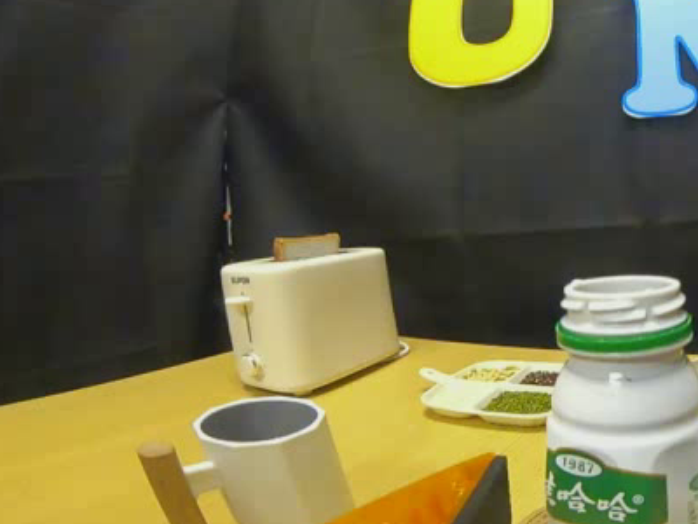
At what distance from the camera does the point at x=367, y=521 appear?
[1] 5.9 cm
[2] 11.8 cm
[2]

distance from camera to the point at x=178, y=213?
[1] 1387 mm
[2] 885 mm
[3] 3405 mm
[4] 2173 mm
[1]

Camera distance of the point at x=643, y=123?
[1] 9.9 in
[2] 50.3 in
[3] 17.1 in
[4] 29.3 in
[4]

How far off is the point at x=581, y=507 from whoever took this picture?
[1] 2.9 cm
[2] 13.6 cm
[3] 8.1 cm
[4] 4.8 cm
[2]

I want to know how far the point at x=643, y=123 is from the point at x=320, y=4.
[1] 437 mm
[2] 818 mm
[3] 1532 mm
[2]

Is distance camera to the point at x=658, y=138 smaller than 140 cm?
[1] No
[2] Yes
[2]

